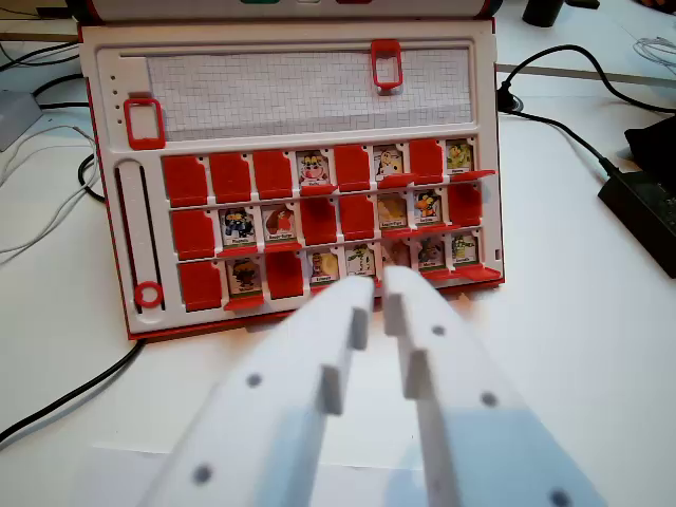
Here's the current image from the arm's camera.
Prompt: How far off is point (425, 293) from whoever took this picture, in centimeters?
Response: 9.3 centimeters.

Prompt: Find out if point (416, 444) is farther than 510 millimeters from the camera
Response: No.

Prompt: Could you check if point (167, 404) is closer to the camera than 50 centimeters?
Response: Yes.

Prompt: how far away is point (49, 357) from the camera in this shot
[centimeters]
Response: 26.7 centimeters.

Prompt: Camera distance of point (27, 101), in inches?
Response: 16.8 inches.

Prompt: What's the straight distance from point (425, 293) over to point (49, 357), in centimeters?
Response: 30.1 centimeters.

